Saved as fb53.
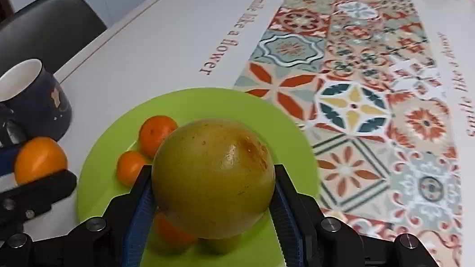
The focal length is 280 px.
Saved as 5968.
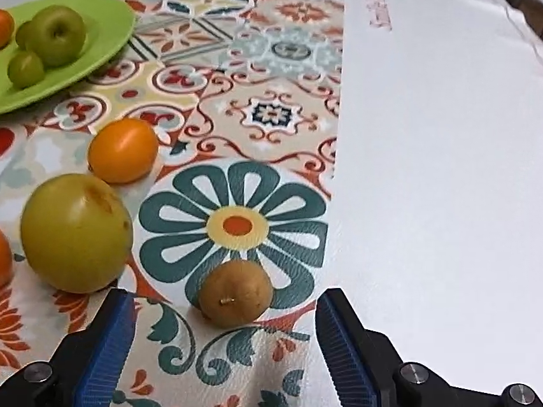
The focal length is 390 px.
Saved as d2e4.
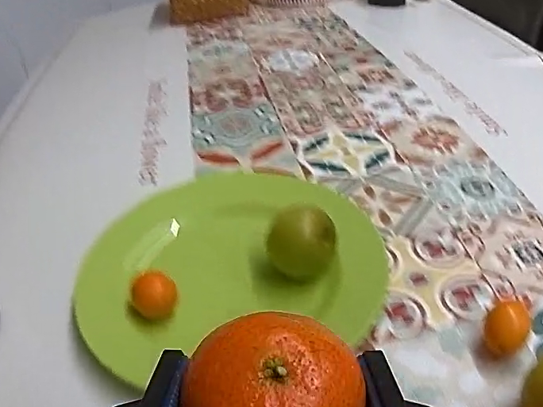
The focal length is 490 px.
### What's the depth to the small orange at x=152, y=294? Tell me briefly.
The depth of the small orange at x=152, y=294 is 30.6 cm.

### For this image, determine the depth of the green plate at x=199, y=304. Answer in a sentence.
From where the picture was taken, the green plate at x=199, y=304 is about 32.8 cm away.

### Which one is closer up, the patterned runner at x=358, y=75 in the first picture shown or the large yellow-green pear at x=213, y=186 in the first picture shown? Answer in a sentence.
Depth-wise, of the patterned runner at x=358, y=75 in the first picture shown and the large yellow-green pear at x=213, y=186 in the first picture shown, the nearer is the large yellow-green pear.

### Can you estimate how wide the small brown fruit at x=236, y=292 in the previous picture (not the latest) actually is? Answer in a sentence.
Width-wise, the small brown fruit at x=236, y=292 in the previous picture (not the latest) comes in at 2.9 cm.

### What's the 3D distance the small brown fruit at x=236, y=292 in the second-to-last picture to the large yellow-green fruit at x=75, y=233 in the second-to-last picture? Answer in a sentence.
A straight line from the small brown fruit at x=236, y=292 in the second-to-last picture to the large yellow-green fruit at x=75, y=233 in the second-to-last picture would be 6.2 cm long.

